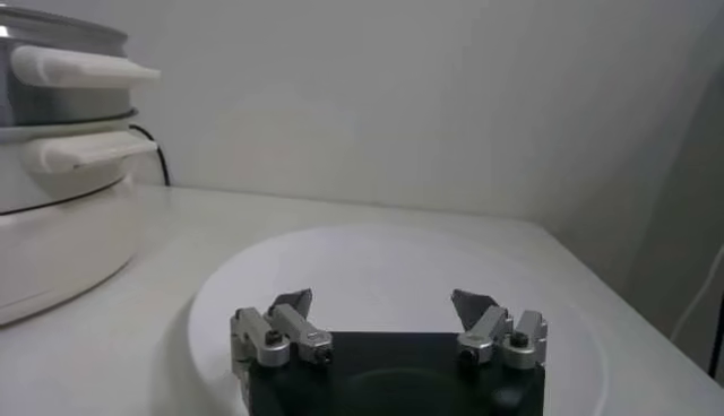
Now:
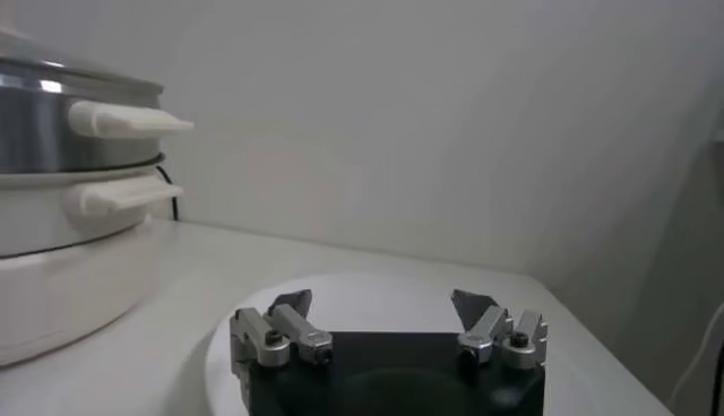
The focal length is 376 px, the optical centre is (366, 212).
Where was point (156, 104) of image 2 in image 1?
[120, 52]
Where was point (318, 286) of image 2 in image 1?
[310, 239]
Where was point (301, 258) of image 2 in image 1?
[296, 214]
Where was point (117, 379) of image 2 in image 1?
[104, 337]
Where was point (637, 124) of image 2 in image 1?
[645, 53]
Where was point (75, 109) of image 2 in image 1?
[17, 54]
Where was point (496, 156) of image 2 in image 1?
[493, 97]
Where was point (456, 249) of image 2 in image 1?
[455, 198]
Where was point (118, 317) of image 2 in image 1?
[106, 279]
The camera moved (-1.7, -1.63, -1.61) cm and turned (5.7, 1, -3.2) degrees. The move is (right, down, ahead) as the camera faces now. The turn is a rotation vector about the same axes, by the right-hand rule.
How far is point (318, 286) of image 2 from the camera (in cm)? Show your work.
Match in image 1: (310, 239)
Lens distortion: small
Corrected for the turn = (310, 239) rotated by (-5.7, -1, 3.2) degrees = (300, 274)
Disparity in x = 300 - 318 = -18 px
Pixels from centre = 300 - 366 = -66 px
Depth = (focal length * move right - pixels from centre * move ahead) / disparity = (376 * (-1.7) - (-66) * (-1.61)) / (-18) = (-639.2 - 106.26) / (-18) = -745.46 / (-18) = 41.4 cm
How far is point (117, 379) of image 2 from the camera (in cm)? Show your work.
Match in image 1: (104, 337)
Lens distortion: small
Corrected for the turn = (104, 337) rotated by (-5.7, -1, 3.2) degrees = (76, 366)
Disparity in x = 76 - 117 = -41 px
Pixels from centre = 76 - 366 = -290 px
Depth = (focal length * move right - pixels from centre * move ahead) / disparity = (376 * (-1.7) - (-290) * (-1.61)) / (-41) = (-639.2 - 466.9) / (-41) = -1106.1 / (-41) = 27.0 cm
